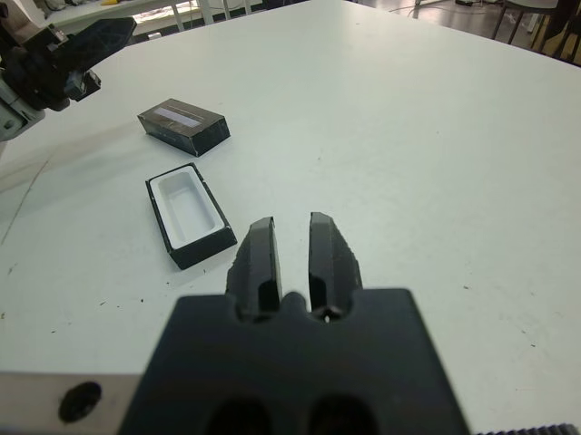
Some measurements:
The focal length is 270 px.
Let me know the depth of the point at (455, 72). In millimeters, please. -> About 405 mm
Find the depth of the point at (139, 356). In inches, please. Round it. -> About 7 in
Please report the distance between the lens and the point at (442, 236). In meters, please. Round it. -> About 0.22 m
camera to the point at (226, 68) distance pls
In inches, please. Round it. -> About 20 in
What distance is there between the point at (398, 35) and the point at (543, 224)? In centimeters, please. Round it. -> About 50 cm
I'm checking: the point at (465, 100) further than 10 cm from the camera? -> Yes
